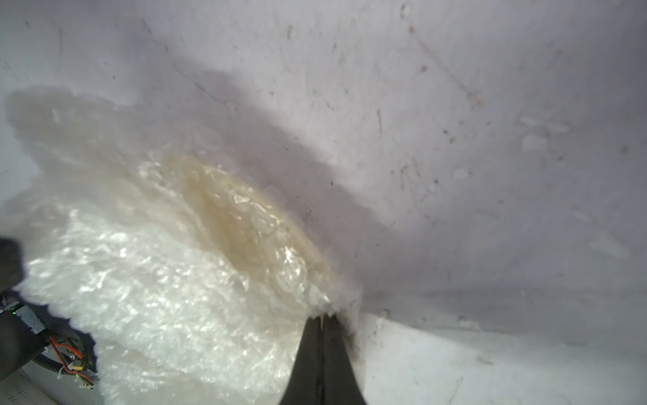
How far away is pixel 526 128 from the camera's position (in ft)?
0.204

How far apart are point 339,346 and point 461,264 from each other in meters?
0.051

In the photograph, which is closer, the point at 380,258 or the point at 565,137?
the point at 565,137

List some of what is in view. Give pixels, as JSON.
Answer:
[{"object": "cream plate", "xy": [242, 217]}]

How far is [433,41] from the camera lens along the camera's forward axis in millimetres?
62

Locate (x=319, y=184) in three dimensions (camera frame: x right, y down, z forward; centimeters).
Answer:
(0.0, -0.6, 8.9)

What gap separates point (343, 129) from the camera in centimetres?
7.9

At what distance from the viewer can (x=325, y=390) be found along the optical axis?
60mm

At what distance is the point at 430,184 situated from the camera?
76mm

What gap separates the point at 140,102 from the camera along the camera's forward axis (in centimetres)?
10.1

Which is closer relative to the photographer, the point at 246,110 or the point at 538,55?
the point at 538,55

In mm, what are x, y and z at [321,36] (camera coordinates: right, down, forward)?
(1, -47, 71)

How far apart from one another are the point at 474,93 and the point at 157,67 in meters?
0.118

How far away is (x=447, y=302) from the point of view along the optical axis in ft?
0.296

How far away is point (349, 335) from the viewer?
0.367 feet

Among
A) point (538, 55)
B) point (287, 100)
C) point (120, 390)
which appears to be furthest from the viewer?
point (120, 390)

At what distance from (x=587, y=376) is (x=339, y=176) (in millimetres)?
112

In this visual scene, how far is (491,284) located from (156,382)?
157 millimetres
